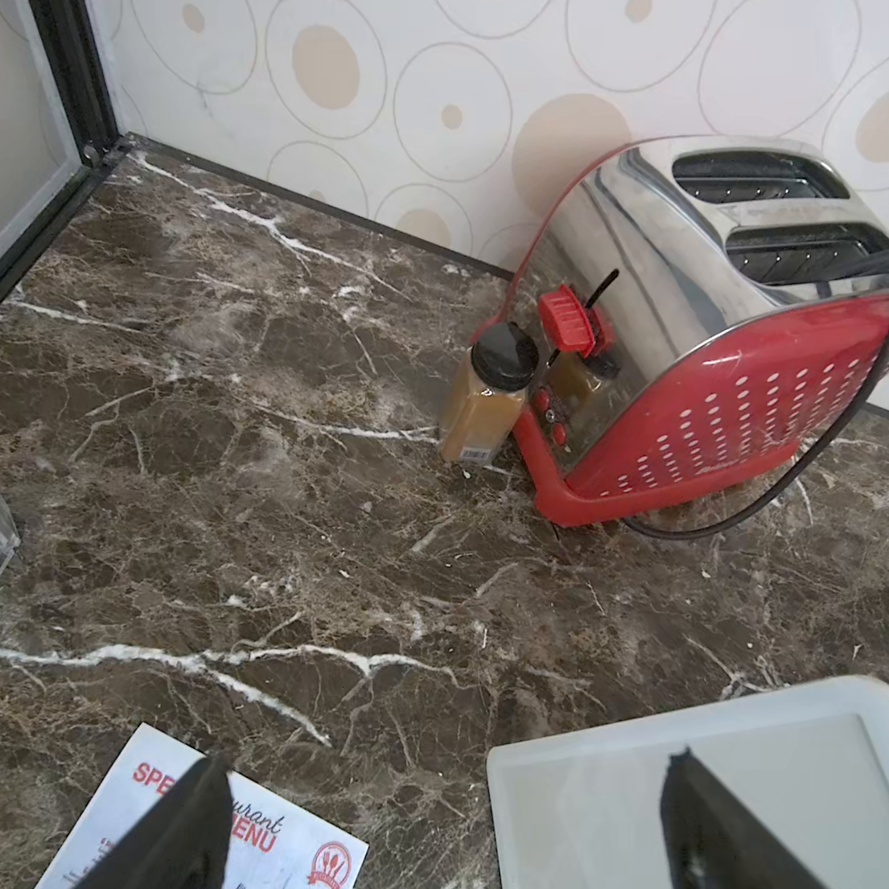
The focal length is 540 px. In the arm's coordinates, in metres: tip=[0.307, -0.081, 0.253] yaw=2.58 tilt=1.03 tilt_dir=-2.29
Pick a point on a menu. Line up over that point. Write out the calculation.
Menu: at (292, 862)
Spot straight below the gripper: (328, 816)
Gap right in the picture ≈ -0.017 m
Gap up in the picture ≈ -0.020 m
Picture right, in the arm's axes = (cos(yaw), sin(yaw)) = (cos(2.58), sin(2.58)) = (-0.846, 0.533)
Picture up, in the arm's axes = (-sin(yaw), cos(yaw)) = (-0.533, -0.846)
Move = gap right * picture right + gap up * picture up = -0.017 * (-0.846, 0.533) + (-0.020) * (-0.533, -0.846) = (0.025, 0.008) m
Target = tip + move = (0.307, -0.081) + (0.025, 0.008) = (0.332, -0.073) m
Distance to move = sqrt(0.025^2 + 0.008^2) = 0.026 m
Lined up before the move (within 0.02 m)? 0.026 >= 0.02, so no
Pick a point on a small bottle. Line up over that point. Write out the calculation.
Small bottle: at (495, 370)
Spot straight below the gripper: (328, 816)
Gap right in the picture ≈ 0.070 m
Gap up in the picture ≈ 0.223 m
Picture right, in the arm's axes = (cos(yaw), sin(yaw)) = (cos(2.58), sin(2.58)) = (-0.846, 0.533)
Picture up, in the arm's axes = (-sin(yaw), cos(yaw)) = (-0.533, -0.846)
Move = gap right * picture right + gap up * picture up = 0.070 * (-0.846, 0.533) + 0.223 * (-0.533, -0.846) = (-0.178, -0.151) m
Target = tip + move = (0.307, -0.081) + (-0.178, -0.151) = (0.129, -0.232) m
Distance to move = sqrt((-0.178)^2 + (-0.151)^2) = 0.233 m
Lined up before the move (within 0.02 m)? 0.233 >= 0.02, so no
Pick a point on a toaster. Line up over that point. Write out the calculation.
Toaster: at (700, 323)
Spot straight below the gripper: (328, 816)
Gap right in the picture ≈ 0.158 m
Gap up in the picture ≈ 0.211 m
Picture right, in the arm's axes = (cos(yaw), sin(yaw)) = (cos(2.58), sin(2.58)) = (-0.846, 0.533)
Picture up, in the arm's axes = (-sin(yaw), cos(yaw)) = (-0.533, -0.846)
Move = gap right * picture right + gap up * picture up = 0.158 * (-0.846, 0.533) + 0.211 * (-0.533, -0.846) = (-0.246, -0.094) m
Target = tip + move = (0.307, -0.081) + (-0.246, -0.094) = (0.061, -0.175) m
Distance to move = sqrt((-0.246)^2 + (-0.094)^2) = 0.263 m
Lined up before the move (within 0.02 m)? 0.263 >= 0.02, so no
